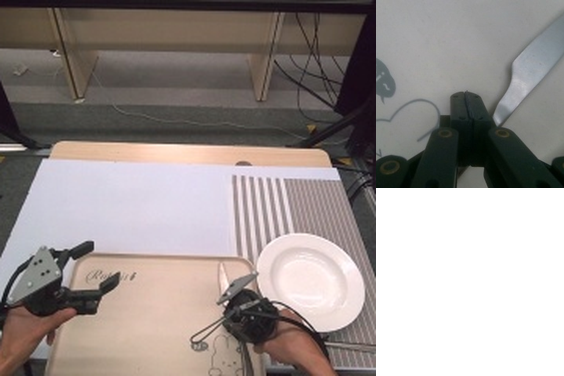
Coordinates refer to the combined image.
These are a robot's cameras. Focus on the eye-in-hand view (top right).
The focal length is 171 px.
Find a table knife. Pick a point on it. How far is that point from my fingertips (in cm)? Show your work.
Where the fingertips would meet: pixel (461, 103), depth ≈ 11.2 cm
Table knife: pixel (550, 51), depth ≈ 11.4 cm
Ahead = object depth - fingertip depth = 11.4 - 11.2 = 0.2 cm
Right of the fingertips ≈ 6.0 cm
Down from the fingertips ≈ -3.5 cm
Total distance = √(ahead² + right² + down²) = √(0.2² + 6.0² + (-3.5)²) = 6.9 cm
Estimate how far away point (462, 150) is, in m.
0.076
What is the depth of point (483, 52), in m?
0.117
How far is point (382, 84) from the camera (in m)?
0.119
